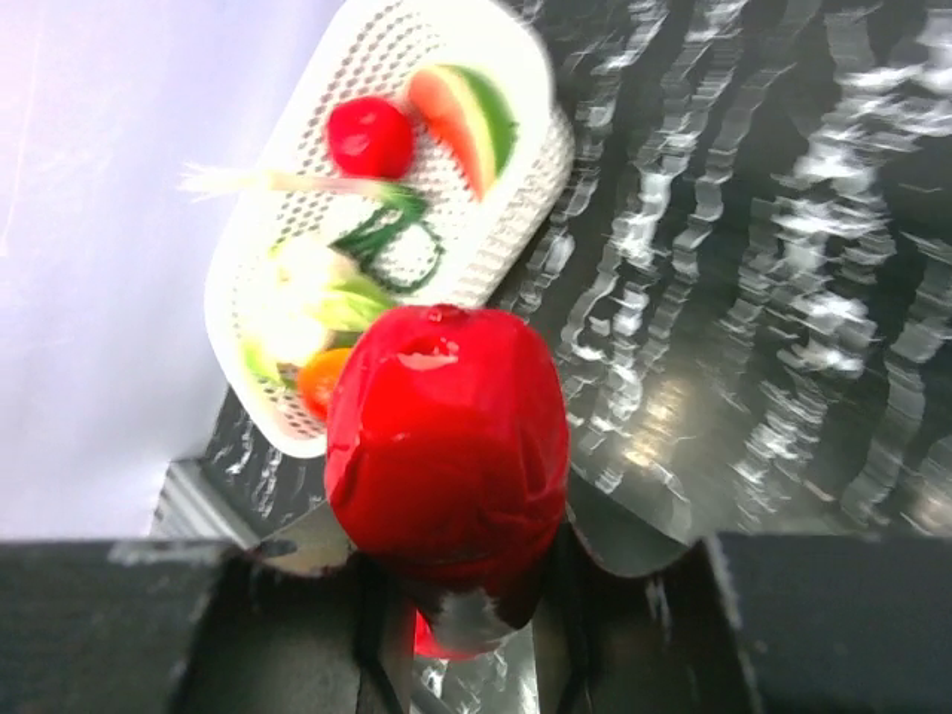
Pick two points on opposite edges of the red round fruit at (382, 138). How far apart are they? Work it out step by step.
Actual span ≈ 7.0 cm
Edge pixels: (326, 138), (414, 138)
Apparent span = 414 − 326 = 88 px
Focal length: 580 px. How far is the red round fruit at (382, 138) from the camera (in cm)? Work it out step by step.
Depth = focal length × actual span ÷ apparent span = 580 × 7.0 ÷ 88 = 46.1 cm
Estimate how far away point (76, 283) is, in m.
0.568
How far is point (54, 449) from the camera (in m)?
0.621
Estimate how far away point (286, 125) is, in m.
0.486
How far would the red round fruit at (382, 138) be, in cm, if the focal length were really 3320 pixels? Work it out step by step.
Depth = focal length × actual span ÷ apparent span = 3320 × 7.0 ÷ 88 = 264.1 cm
